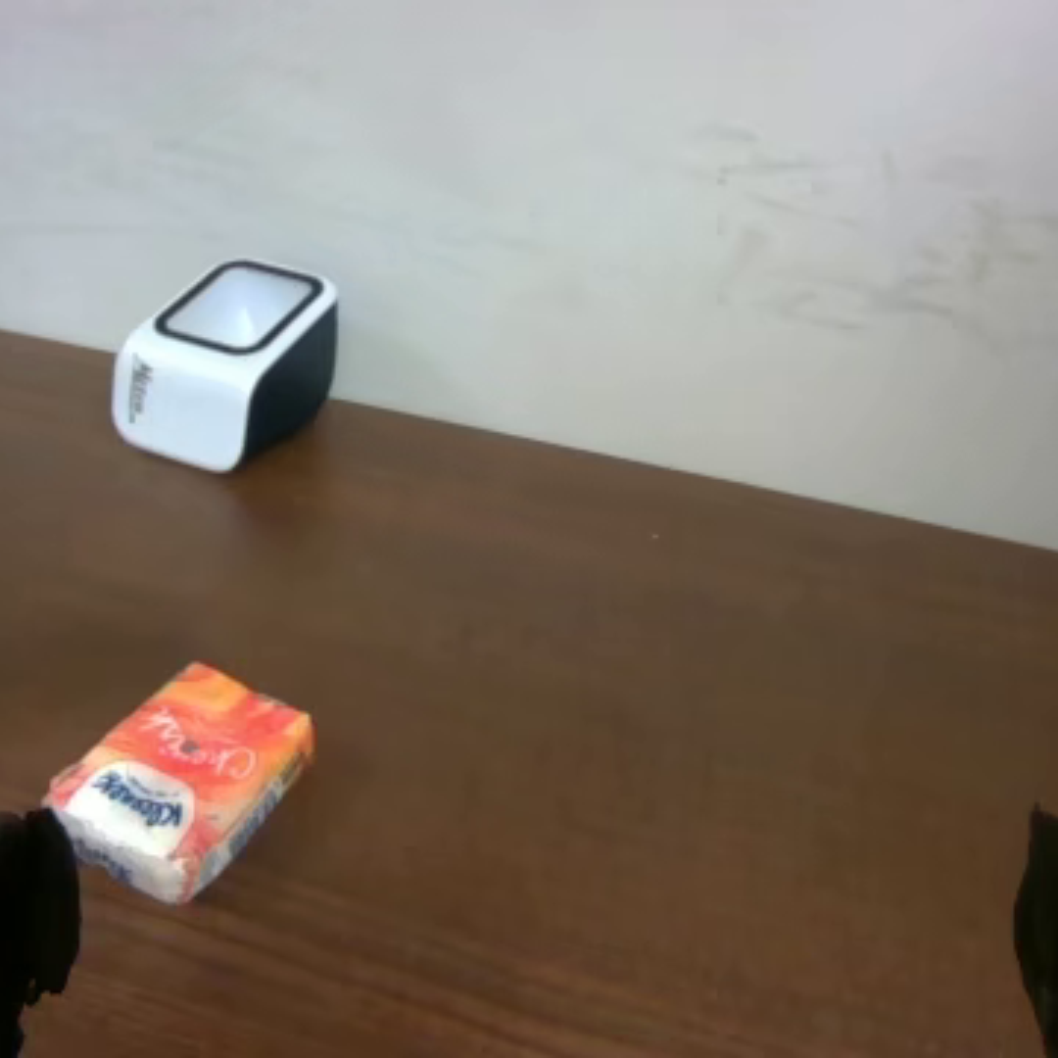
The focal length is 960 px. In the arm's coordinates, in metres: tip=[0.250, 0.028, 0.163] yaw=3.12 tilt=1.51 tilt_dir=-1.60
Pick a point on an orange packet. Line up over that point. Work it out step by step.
Orange packet: pixel (166, 797)
Where the gripper would land: below the image
Offset right in the image ≈ -0.091 m
Offset up in the image ≈ 0.151 m
Image right, in the arm's axes = (cos(yaw), sin(yaw)) = (cos(3.12), sin(3.12)) = (-1.000, 0.022)
Image up, in the arm's axes = (-sin(yaw), cos(yaw)) = (-0.022, -1.000)
Move = offset right · image right + offset up · image up = -0.091 · (-1.000, 0.022) + 0.151 · (-0.022, -1.000) = (0.088, -0.153) m
New position = tip + move = (0.250, 0.028) + (0.088, -0.153) = (0.338, -0.125) m
Length of the move = √(0.088² + (-0.153)²) = 0.177 m
Lined up before the move (within 0.02 m)? 0.177 ≥ 0.02, so no
